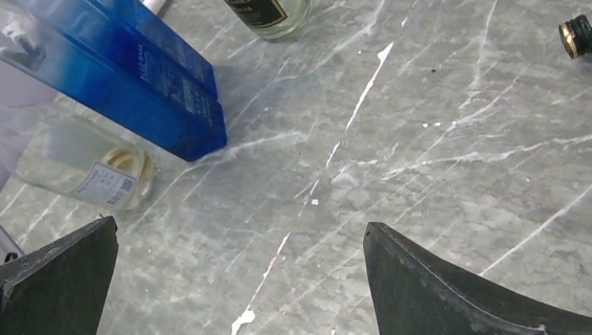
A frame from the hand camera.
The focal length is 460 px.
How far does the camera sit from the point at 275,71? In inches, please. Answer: 20.4 inches
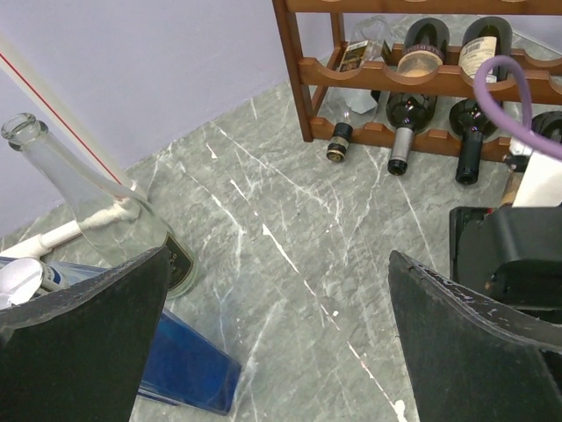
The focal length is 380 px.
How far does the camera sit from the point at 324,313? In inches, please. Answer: 18.9 inches
